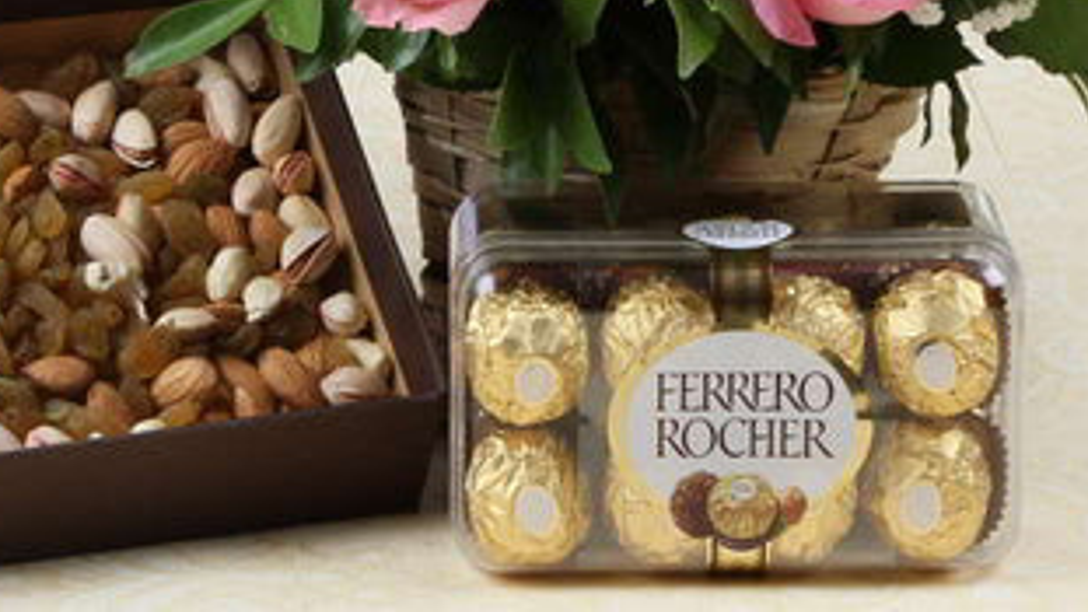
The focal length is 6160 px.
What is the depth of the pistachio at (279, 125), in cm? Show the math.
Opposite edges: (291, 93), (266, 166)
Real span: about 2.3 cm
Span in pixels = sqrt((291 - 266)^2 + (166 - 93)^2) = 77 px
Distance from the camera = focal length * real span / span in pixels = 6160 * 2.3 / 77 = 184.0 cm
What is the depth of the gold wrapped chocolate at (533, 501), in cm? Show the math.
Opposite edges: (525, 430), (525, 572)
Real span: about 4.0 cm
Span in pixels = 572 - 430 = 142 px
Distance from the camera = focal length * real span / span in pixels = 6160 * 4.0 / 142 = 173.5 cm
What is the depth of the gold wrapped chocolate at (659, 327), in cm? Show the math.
Opposite edges: (601, 366), (705, 295)
Real span: about 3.5 cm
Span in pixels = sqrt((705 - 601)^2 + (366 - 295)^2) = 126 px
Distance from the camera = focal length * real span / span in pixels = 6160 * 3.5 / 126 = 171.1 cm
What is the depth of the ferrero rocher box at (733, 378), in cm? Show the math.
Opposite edges: (450, 378), (1013, 378)
Real span: about 15.7 cm
Span in pixels = 1013 - 450 = 563 px
Distance from the camera = focal length * real span / span in pixels = 6160 * 15.7 / 563 = 171.8 cm
